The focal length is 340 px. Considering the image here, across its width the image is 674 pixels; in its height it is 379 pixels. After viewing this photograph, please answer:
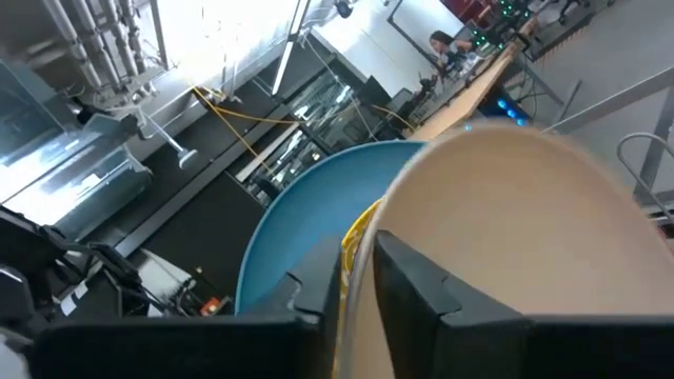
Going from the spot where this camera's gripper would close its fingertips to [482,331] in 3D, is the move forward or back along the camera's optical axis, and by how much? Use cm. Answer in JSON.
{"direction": "back", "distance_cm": 6.5}

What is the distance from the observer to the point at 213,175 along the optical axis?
4131 mm

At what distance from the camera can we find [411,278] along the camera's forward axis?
7.2cm

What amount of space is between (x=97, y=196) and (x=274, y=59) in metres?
2.705

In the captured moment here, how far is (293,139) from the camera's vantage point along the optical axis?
4.368 metres

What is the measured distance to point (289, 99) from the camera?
4571 millimetres

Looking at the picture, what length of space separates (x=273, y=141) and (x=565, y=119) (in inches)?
123.65

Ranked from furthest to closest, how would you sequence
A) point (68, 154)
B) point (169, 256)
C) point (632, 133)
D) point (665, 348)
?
1. point (169, 256)
2. point (68, 154)
3. point (632, 133)
4. point (665, 348)

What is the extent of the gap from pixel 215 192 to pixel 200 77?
132.8cm

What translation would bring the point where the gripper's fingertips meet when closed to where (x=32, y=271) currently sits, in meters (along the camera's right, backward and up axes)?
(-0.328, -0.243, -0.069)

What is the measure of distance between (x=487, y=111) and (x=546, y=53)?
223.3cm

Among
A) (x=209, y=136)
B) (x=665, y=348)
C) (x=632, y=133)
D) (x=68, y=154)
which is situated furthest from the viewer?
(x=209, y=136)

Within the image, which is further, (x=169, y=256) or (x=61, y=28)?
(x=169, y=256)

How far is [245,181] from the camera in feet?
13.776

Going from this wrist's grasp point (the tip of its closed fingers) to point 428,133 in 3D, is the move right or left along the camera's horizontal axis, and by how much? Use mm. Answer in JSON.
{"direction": "right", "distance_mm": 759}

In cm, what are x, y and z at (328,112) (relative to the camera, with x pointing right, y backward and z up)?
(-10.4, -442.0, 98.2)

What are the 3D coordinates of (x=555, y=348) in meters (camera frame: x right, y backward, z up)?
(0.023, -0.035, -0.017)

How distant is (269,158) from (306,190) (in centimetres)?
410.9

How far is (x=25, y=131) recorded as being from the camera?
2.321 meters

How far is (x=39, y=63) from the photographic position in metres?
2.368

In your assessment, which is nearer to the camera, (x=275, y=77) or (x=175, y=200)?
(x=175, y=200)

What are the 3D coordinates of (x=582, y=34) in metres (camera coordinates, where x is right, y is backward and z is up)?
(2.708, -3.692, 1.684)

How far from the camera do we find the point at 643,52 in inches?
94.07

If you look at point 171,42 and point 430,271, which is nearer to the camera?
point 430,271

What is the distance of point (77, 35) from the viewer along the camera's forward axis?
7.920 feet

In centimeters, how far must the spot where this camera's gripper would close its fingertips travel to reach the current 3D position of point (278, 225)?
15.7

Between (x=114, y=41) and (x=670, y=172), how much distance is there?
11.906 feet
